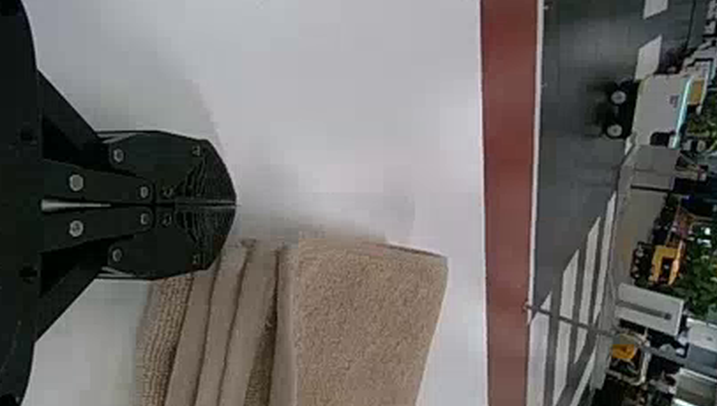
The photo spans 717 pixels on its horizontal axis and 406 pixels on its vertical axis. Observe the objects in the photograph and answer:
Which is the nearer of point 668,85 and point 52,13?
point 52,13

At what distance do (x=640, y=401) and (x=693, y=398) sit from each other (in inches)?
65.73

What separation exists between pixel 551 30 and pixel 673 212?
10.504 metres

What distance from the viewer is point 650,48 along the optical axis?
5.907m

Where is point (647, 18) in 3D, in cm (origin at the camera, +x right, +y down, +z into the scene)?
(401.3, -257.0, 523.9)

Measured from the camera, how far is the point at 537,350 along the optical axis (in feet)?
12.923

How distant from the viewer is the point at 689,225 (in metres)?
9.887

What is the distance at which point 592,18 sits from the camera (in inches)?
132.96

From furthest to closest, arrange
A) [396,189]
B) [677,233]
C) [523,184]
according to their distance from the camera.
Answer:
[677,233] → [523,184] → [396,189]

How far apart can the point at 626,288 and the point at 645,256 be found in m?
1.785

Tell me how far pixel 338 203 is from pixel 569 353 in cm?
608.0

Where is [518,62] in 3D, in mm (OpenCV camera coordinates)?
(998, -878, 2372)

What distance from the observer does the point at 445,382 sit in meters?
0.457

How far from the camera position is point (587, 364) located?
6.395m

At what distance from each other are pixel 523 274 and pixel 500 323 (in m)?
0.488

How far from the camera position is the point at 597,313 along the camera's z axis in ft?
20.526

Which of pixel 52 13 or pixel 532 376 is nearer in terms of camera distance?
pixel 52 13

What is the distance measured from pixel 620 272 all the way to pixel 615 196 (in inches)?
91.72

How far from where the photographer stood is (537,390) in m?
4.236

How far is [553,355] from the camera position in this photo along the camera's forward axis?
14.850 feet

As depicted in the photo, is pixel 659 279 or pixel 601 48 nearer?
pixel 601 48

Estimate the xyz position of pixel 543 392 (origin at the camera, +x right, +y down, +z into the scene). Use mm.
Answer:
(2169, 2237, 4431)

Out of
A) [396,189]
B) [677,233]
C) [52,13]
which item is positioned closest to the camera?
[52,13]
